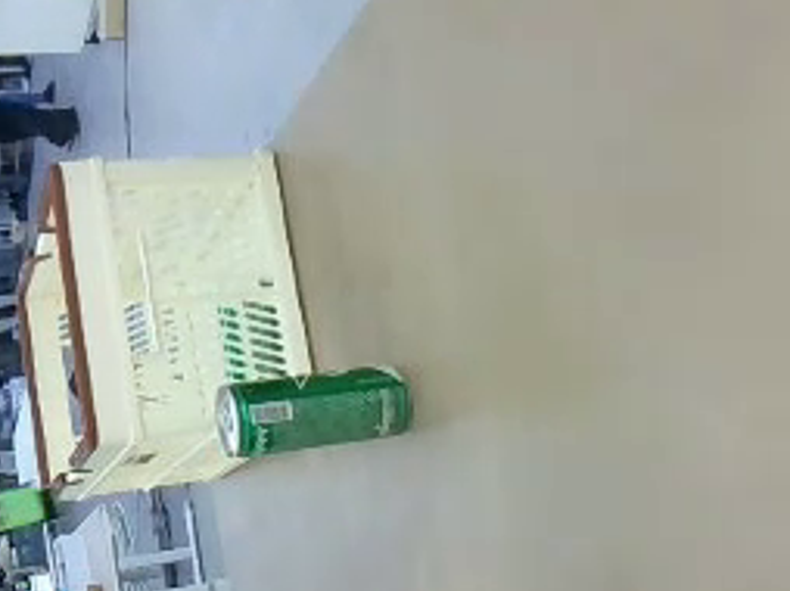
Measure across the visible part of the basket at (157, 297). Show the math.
True span ~ 25.5 cm
Edges: (140, 162), (183, 479)
Span in the image = sqrt((183 - 140)**2 + (479 - 162)**2) = 320 px
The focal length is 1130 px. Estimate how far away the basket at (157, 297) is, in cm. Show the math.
Distance from the camera = focal length * true span / span in the image = 1130 * 25.5 / 320 = 90.0 cm
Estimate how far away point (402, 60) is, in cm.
69.4
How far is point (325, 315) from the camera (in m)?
0.866
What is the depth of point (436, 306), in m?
0.682
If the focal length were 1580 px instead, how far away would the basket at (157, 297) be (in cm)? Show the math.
Distance from the camera = focal length * true span / span in the image = 1580 * 25.5 / 320 = 125.9 cm
